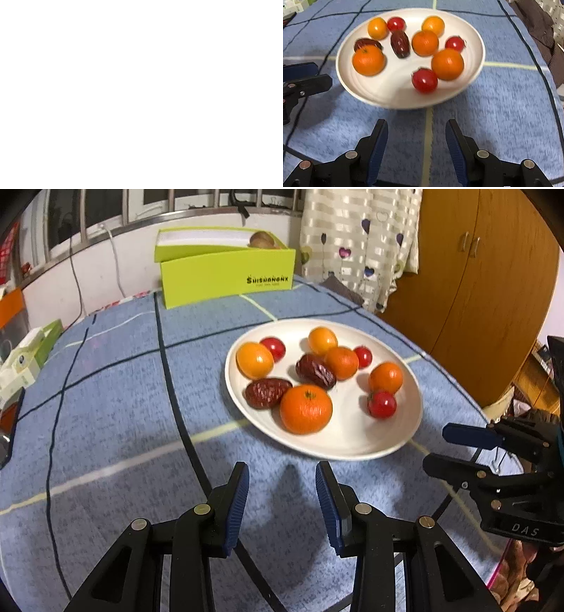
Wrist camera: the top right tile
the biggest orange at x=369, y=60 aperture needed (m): 0.04
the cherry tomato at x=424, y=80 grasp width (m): 0.03
